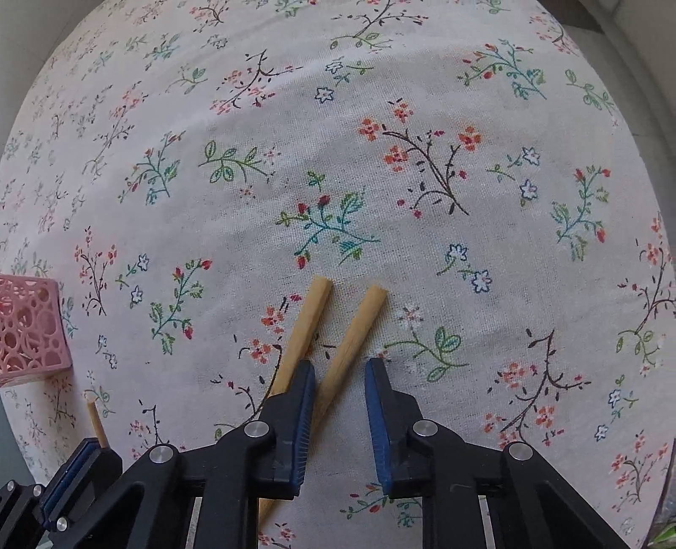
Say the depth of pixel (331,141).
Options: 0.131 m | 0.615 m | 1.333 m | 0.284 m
0.131 m
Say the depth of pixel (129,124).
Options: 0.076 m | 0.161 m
0.161 m
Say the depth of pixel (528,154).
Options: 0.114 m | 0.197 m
0.114 m
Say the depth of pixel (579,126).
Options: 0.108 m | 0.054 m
0.108 m
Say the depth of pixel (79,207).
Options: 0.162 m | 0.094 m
0.162 m
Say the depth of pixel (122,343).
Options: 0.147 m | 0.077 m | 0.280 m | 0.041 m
0.147 m
